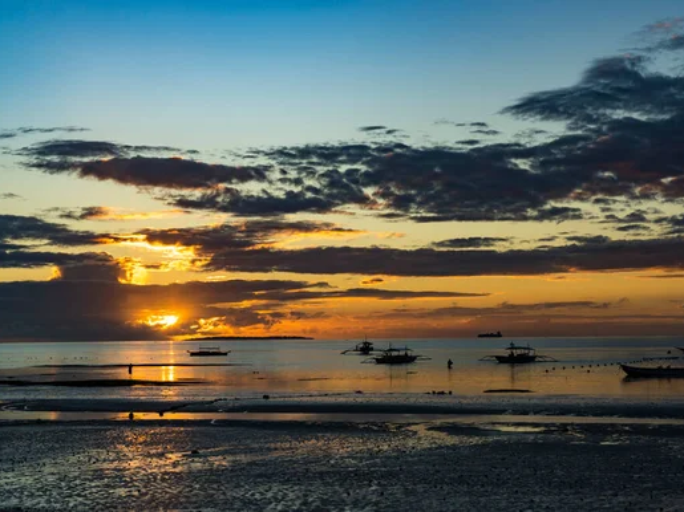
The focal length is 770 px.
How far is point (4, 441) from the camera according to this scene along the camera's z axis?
45.2 metres

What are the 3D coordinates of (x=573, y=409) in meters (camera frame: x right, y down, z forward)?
(18.15, 12.06, 60.26)

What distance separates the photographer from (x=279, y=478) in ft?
109

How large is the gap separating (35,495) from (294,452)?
14.1 metres

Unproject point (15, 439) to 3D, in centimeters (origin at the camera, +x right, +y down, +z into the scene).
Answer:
(-1936, 1091, 4574)

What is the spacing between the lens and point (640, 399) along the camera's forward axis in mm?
70597

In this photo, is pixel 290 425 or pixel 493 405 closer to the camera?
pixel 290 425

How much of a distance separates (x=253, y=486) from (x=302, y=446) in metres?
11.3

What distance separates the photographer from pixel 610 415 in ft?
184

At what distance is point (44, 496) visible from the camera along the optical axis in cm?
2965

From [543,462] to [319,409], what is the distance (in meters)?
30.8

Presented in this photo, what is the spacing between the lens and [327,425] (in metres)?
52.7

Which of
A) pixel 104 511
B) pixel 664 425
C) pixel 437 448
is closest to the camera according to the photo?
pixel 104 511

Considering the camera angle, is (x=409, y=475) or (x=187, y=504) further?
(x=409, y=475)

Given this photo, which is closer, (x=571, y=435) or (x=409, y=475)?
(x=409, y=475)

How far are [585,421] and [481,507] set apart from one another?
2810 centimetres

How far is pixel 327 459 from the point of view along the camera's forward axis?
3791cm

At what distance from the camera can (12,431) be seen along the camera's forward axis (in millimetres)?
49821

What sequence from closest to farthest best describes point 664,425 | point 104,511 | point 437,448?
point 104,511 → point 437,448 → point 664,425

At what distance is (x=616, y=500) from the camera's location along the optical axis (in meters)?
28.3

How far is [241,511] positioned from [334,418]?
30280mm

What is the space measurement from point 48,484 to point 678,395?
63.6m

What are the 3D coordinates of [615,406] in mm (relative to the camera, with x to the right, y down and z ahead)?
(22431, 12373, 62887)
